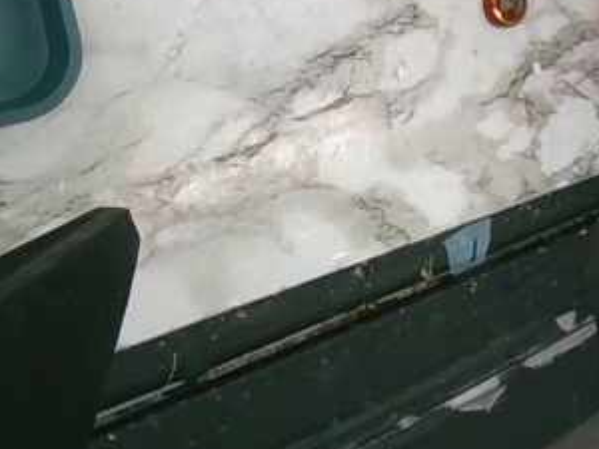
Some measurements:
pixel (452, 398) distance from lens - 428 millimeters.
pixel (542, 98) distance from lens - 422 millimeters.
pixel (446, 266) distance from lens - 426 millimeters.
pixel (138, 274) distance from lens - 330 millimeters.
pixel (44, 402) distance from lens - 120 millimeters.
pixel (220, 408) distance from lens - 363 millimeters.
